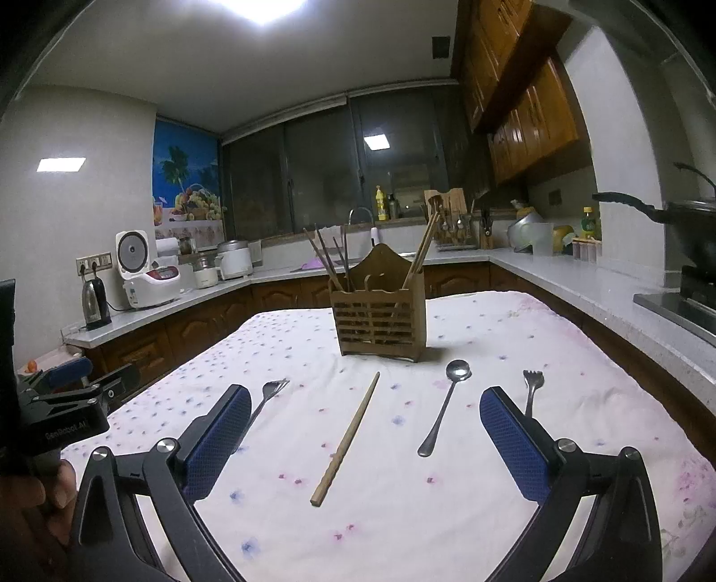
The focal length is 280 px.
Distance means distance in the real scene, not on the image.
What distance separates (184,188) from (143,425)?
2230 millimetres

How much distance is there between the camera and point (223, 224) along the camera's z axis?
2.315 metres

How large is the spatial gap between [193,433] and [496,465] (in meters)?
0.234

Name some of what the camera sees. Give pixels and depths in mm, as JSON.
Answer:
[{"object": "wooden utensil holder", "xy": [378, 316], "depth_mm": 438}, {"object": "single wooden chopstick", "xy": [347, 441], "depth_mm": 263}, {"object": "steel fork", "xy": [269, 396], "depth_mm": 360}, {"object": "spoon", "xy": [443, 408], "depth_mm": 297}]

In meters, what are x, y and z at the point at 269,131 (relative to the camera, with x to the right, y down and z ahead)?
(-0.879, -1.643, 2.093)

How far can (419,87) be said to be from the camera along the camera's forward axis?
5.670 feet

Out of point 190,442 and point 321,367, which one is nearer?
point 190,442

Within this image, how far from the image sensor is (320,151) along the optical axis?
207.0 centimetres

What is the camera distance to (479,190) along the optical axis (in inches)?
72.40

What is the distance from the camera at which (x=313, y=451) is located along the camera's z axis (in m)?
0.251

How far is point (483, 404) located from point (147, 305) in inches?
58.76

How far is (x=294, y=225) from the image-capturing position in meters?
2.256

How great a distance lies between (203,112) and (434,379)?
8.459 feet

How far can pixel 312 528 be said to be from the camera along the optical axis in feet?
0.520

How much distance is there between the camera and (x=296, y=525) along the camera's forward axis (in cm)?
16.1

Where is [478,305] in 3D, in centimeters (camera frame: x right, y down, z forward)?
(28.2, -0.6, 64.1)

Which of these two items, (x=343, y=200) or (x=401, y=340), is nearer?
(x=401, y=340)

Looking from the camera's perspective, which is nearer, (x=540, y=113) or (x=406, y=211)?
(x=540, y=113)
